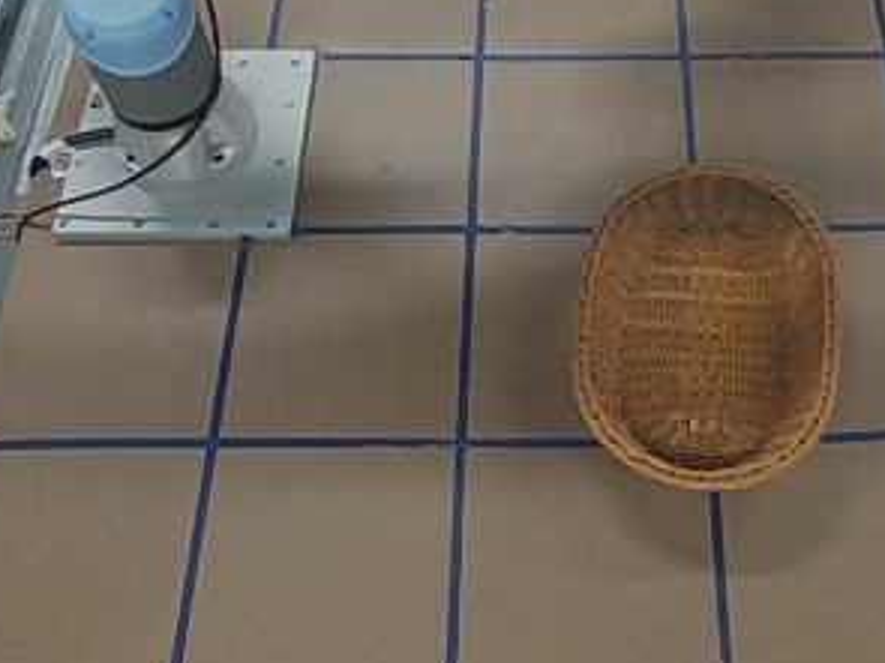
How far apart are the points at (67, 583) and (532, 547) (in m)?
0.42
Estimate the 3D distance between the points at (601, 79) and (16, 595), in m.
0.79
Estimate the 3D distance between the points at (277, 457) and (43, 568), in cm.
22.5
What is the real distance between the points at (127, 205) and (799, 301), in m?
0.71
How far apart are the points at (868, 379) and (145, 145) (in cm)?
77.4
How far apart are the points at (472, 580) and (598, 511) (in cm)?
13.1
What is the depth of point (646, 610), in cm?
98.3
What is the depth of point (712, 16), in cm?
132.7
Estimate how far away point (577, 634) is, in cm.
97.3
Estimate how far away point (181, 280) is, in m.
1.15
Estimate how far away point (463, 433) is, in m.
1.06
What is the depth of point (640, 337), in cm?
109.8
